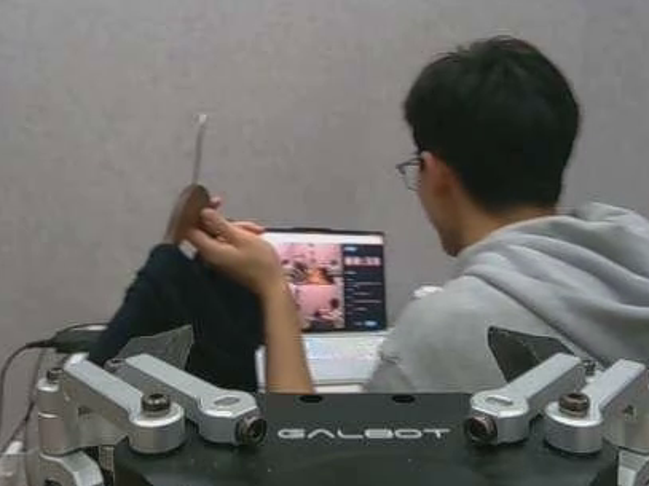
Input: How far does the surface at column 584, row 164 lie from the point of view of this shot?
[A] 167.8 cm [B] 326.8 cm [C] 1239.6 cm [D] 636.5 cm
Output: A
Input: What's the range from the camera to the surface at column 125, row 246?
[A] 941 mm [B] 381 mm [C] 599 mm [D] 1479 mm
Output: D
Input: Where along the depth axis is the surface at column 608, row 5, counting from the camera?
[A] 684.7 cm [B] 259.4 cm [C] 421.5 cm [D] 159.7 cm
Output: D
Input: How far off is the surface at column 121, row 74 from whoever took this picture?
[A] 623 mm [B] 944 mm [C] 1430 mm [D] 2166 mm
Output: C
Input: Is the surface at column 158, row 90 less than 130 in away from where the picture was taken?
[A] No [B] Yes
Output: B
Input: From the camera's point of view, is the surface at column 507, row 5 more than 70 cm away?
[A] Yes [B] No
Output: A
